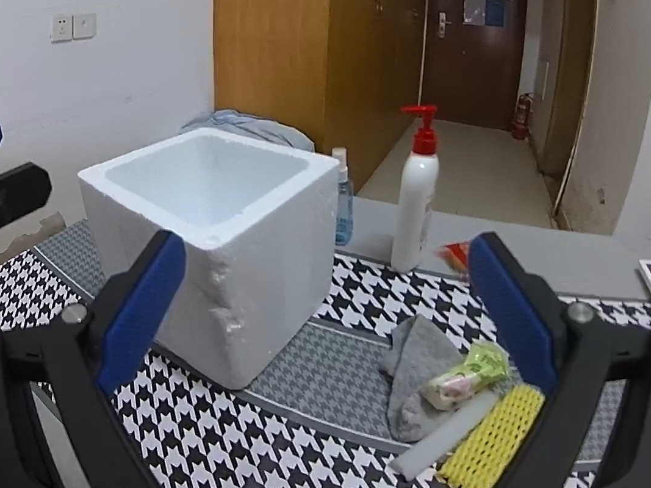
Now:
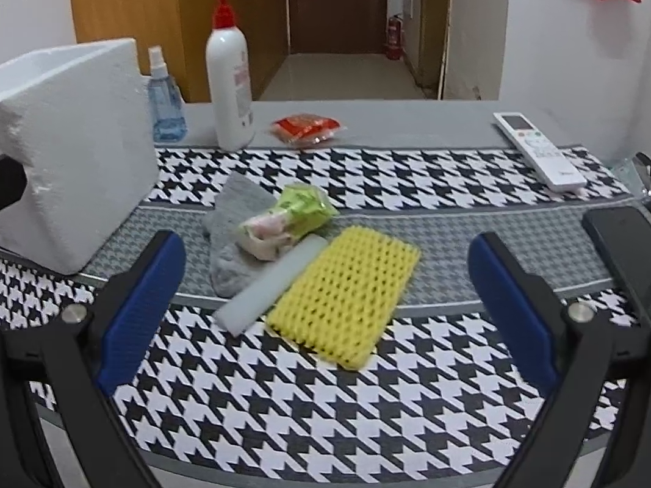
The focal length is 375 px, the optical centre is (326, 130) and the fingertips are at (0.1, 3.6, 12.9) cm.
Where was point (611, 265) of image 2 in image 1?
out of view
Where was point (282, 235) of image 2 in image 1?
[467, 394]
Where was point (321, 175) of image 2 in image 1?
[490, 317]
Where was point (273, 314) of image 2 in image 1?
[446, 464]
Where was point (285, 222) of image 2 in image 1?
[473, 384]
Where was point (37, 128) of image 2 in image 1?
[240, 273]
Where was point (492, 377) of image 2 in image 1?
out of view
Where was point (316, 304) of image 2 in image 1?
[481, 456]
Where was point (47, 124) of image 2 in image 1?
[249, 267]
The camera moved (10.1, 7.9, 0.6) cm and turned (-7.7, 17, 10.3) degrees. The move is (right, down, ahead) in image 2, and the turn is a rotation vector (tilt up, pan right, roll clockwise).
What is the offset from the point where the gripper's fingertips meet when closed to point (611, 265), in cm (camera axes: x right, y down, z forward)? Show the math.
Match in image 1: out of view, so can't triangulate
Depth by eye: about 22.9 cm
Right of the camera: about 23.8 cm
Down from the camera: about 11.2 cm
From the fingertips = (right, down, depth) - fingertips = (23.8, 11.2, 22.9) - (0.1, 3.6, 12.9) = (23.7, 7.6, 10.0) cm
Between the fingers? no
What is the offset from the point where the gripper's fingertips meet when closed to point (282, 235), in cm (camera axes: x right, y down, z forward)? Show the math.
Match in image 1: (467, 394)
Lens distortion: too large to triangulate
Depth by eye: about 27.1 cm
Right of the camera: about -3.2 cm
Down from the camera: about 7.8 cm
From the fingertips = (right, down, depth) - fingertips = (-3.2, 7.8, 27.1) - (0.1, 3.6, 12.9) = (-3.3, 4.2, 14.2) cm
Between the fingers? no
